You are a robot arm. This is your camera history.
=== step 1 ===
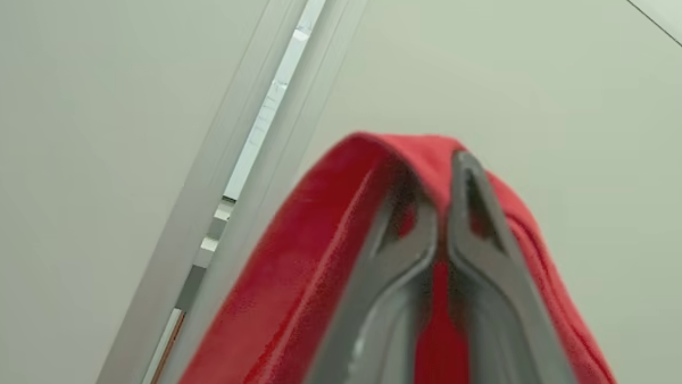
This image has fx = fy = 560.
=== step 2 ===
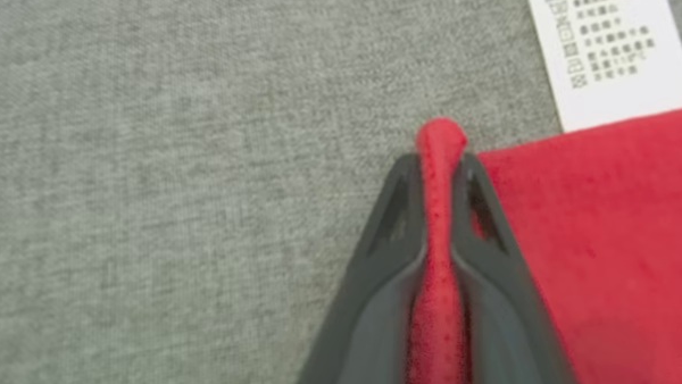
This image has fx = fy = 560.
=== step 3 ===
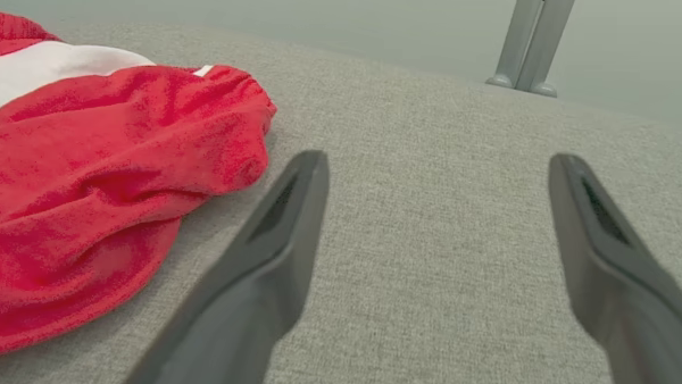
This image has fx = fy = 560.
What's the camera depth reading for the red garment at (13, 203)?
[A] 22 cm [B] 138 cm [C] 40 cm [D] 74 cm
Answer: A
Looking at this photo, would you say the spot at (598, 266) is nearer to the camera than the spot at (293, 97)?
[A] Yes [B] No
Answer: A
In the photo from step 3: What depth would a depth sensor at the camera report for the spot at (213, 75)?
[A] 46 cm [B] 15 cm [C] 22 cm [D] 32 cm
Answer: D
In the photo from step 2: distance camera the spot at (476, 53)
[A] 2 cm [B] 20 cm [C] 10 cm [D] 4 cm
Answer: C
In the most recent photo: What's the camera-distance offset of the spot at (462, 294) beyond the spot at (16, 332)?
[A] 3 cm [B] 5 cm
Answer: B
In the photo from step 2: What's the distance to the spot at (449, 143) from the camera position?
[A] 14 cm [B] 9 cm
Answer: B
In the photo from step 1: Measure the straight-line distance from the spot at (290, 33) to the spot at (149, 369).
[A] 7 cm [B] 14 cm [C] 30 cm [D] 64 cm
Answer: C
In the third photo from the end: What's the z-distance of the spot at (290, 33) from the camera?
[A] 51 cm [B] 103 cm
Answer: A
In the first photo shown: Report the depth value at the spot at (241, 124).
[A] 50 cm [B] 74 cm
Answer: A
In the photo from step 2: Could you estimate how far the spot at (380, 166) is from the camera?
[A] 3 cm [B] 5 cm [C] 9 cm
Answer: C
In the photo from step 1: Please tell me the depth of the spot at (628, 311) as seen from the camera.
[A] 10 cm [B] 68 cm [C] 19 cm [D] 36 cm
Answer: B
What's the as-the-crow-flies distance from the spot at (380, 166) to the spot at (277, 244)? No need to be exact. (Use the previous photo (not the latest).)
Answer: 2 cm.
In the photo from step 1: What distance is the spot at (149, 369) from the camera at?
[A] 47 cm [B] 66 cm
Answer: A
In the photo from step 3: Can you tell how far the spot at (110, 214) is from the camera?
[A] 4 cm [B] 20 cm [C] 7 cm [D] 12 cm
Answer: B
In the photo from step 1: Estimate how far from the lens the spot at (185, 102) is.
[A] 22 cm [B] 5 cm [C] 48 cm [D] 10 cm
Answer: C
